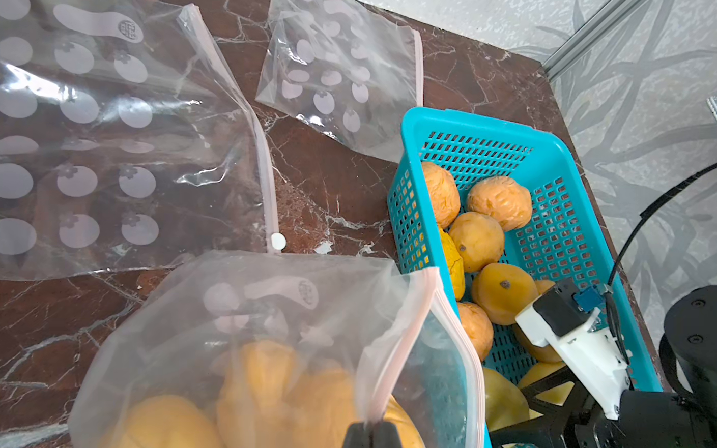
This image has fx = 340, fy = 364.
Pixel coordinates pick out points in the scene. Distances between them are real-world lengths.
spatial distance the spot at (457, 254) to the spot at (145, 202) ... 30 cm.
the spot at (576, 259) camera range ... 42 cm.
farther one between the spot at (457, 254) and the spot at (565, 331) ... The spot at (457, 254).
